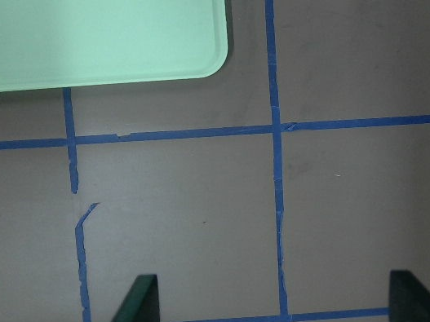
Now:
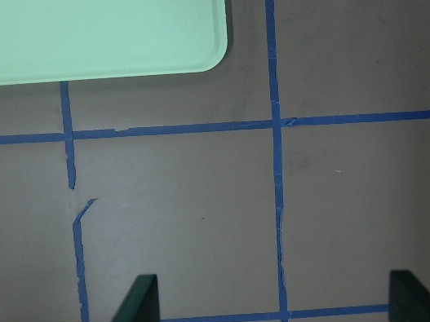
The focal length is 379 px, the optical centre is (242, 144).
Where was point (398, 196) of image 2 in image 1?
[397, 200]
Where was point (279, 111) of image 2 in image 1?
[279, 116]
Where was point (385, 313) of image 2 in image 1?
[386, 316]
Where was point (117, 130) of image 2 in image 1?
[119, 135]
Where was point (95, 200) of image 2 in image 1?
[97, 204]
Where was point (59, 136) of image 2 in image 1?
[62, 141]
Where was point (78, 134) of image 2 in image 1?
[81, 140]
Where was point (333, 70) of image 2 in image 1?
[332, 75]
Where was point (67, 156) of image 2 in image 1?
[69, 161]
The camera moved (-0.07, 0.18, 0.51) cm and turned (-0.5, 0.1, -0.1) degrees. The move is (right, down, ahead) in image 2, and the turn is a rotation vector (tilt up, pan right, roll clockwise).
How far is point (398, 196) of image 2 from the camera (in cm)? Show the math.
Match in image 1: (397, 200)
Lens distortion: small
With the camera's turn undone = (397, 200) rotated by (0.5, -0.1, 0.1) degrees = (396, 197)
Shift in x = 396 − 398 = -2 px, too small to triangulate
Depth by eye ≈ 46.4 cm
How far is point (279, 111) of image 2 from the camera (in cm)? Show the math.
Match in image 1: (279, 116)
Lens distortion: small
With the camera's turn undone = (279, 116) rotated by (0.5, -0.1, 0.1) degrees = (278, 113)
Shift in y = 113 − 111 = 2 px, too small to triangulate
Depth by eye ≈ 44.8 cm
